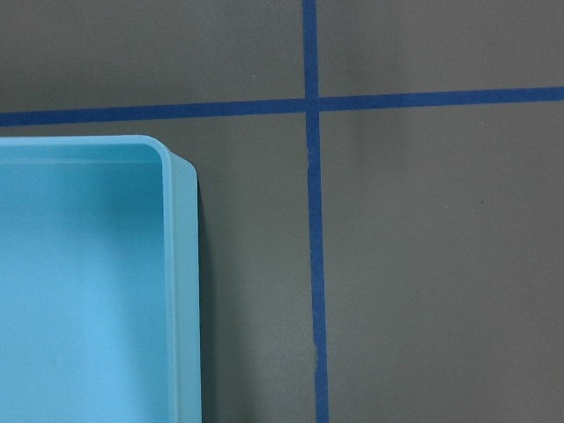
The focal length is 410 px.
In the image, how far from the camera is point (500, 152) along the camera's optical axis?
30.9 cm

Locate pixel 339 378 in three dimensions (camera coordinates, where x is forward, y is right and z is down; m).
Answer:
(0.325, 0.046, 0.135)

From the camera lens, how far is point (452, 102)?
12.06 inches

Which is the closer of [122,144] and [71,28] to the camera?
[122,144]

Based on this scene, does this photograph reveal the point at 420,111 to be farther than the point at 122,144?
Yes

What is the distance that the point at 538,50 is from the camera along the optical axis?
30.3cm

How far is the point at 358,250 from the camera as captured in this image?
316 mm

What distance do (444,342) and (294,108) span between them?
218 mm

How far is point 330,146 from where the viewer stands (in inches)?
12.19

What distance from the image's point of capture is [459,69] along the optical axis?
304 mm

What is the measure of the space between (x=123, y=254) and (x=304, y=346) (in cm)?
15.9

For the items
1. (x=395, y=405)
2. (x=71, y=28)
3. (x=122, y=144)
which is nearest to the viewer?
(x=122, y=144)

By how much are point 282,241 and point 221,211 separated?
0.052m

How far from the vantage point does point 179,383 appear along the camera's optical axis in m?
0.228

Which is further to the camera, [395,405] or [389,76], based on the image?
[395,405]

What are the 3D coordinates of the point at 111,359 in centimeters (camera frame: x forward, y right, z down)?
(32.0, -13.5, 11.8)

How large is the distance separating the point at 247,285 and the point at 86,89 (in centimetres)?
19.3

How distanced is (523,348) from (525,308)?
0.106 ft

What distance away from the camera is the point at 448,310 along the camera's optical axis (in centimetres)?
32.0

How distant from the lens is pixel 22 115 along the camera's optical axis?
0.309 m

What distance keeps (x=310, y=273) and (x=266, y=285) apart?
0.036m

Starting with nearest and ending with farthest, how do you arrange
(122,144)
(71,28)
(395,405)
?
(122,144) → (71,28) → (395,405)

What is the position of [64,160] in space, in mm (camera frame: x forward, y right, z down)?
(309, -166, -38)
